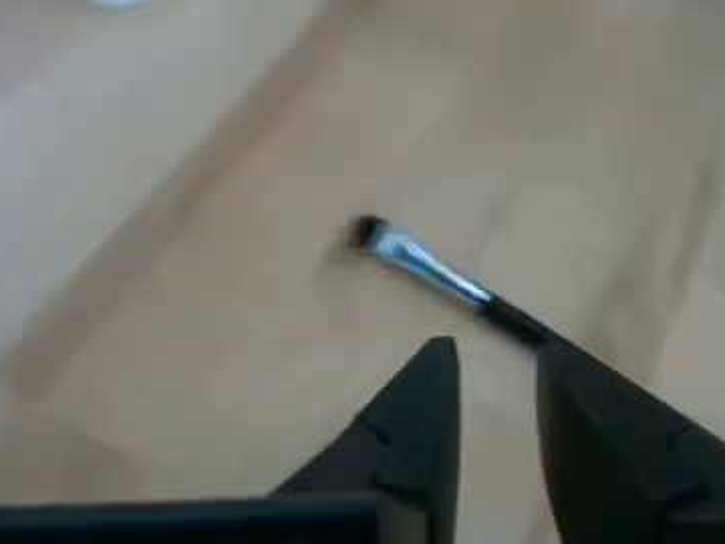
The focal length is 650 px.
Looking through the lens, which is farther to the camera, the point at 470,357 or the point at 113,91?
the point at 113,91

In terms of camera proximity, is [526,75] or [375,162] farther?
[526,75]

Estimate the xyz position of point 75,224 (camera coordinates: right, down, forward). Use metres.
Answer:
(-0.065, -0.011, 0.159)

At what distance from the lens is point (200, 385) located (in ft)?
0.480

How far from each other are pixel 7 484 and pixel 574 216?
145 millimetres

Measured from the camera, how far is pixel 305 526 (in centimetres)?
3.7

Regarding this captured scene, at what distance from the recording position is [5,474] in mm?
135

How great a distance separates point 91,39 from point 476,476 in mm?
150

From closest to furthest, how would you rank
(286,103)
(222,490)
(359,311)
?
1. (222,490)
2. (359,311)
3. (286,103)

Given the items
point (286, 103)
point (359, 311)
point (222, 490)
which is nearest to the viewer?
point (222, 490)

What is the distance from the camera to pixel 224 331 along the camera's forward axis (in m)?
0.152

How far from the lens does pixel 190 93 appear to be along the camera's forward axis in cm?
17.9

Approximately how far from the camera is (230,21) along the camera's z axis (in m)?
0.191

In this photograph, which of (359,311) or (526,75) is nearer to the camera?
(359,311)

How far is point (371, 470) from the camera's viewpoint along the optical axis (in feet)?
0.212

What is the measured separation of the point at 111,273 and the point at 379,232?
0.062 m

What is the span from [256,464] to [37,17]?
13.3cm

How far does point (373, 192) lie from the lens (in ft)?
0.567

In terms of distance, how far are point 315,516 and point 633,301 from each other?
15.1cm

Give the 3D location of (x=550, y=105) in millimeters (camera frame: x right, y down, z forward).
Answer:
(58, -51, 194)

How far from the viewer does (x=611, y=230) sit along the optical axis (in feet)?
0.580

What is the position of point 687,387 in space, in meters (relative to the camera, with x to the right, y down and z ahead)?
(0.084, 0.030, 0.159)
